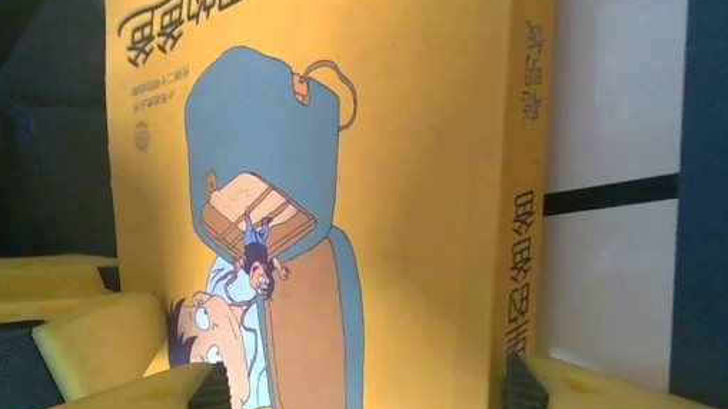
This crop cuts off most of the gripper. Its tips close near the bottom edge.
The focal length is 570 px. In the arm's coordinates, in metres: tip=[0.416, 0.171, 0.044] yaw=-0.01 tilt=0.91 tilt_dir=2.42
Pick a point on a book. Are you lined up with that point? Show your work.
Book: at (329, 3)
Going straight down, the gripper lands at: (418, 373)
Gap right in the picture ≈ -0.017 m
Gap up in the picture ≈ 0.073 m
Picture right, in the arm's axes = (cos(yaw), sin(yaw)) = (cos(-0.01), sin(-0.01)) = (1.000, -0.010)
Picture up, in the arm's axes = (-sin(yaw), cos(yaw)) = (0.010, 1.000)
Move = gap right * picture right + gap up * picture up = -0.017 * (1.000, -0.010) + 0.073 * (0.010, 1.000) = (-0.016, 0.073) m
Target = tip + move = (0.416, 0.171) + (-0.016, 0.073) = (0.400, 0.244) m
Length of the move = sqrt((-0.016)^2 + 0.073^2) = 0.075 m
Lined up (within 0.02 m)? 0.075 >= 0.02, so no
